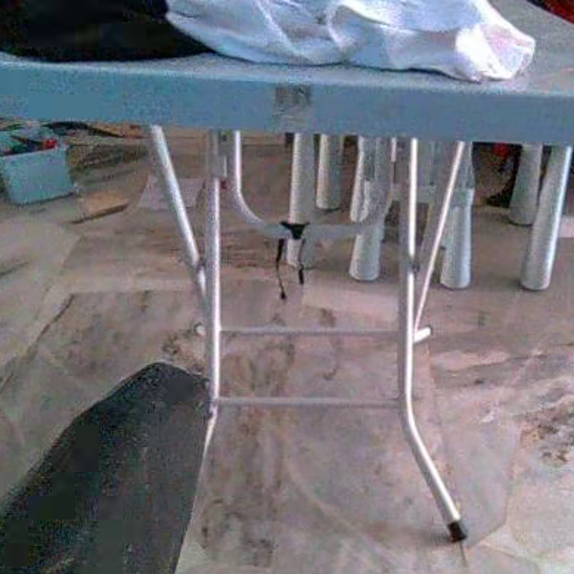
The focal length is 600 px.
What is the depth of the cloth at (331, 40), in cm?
50.5
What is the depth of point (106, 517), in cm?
6.2
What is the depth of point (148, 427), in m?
0.076
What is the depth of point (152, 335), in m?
1.405
